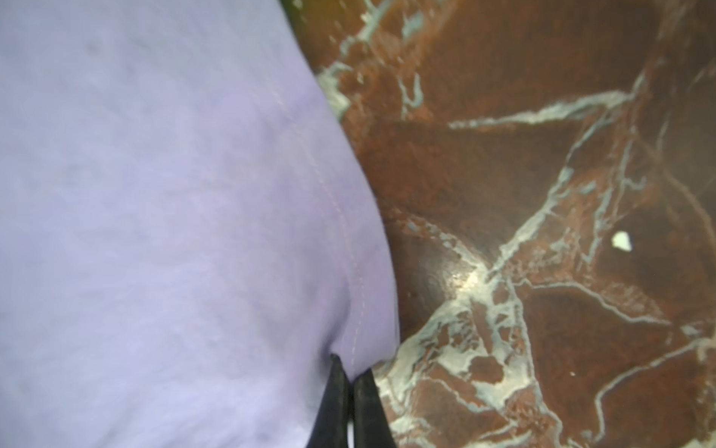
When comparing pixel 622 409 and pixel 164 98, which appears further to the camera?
pixel 622 409

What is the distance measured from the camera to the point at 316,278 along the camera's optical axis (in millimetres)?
99

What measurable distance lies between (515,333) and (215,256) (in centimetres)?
12.0

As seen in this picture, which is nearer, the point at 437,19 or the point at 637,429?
the point at 437,19

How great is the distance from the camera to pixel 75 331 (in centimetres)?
9.7

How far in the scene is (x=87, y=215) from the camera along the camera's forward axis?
0.09m

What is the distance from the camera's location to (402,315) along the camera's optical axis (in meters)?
0.10

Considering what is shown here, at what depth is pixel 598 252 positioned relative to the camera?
3.81 inches

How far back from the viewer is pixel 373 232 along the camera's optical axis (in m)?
0.10

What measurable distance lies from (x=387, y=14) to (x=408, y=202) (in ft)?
0.19

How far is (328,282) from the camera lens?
0.327ft

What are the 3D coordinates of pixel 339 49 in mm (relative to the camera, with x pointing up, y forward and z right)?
(56, 88, -6)

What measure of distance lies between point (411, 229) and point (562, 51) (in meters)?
0.07

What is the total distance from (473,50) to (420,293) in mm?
82

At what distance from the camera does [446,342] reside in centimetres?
10.5

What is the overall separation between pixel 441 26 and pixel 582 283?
10.0 centimetres

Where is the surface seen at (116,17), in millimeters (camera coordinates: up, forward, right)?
(64, 82, -80)

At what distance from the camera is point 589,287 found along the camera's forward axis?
0.325ft

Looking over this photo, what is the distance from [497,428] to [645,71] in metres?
0.13

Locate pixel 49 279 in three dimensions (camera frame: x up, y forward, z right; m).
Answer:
(-0.020, 0.094, -0.119)
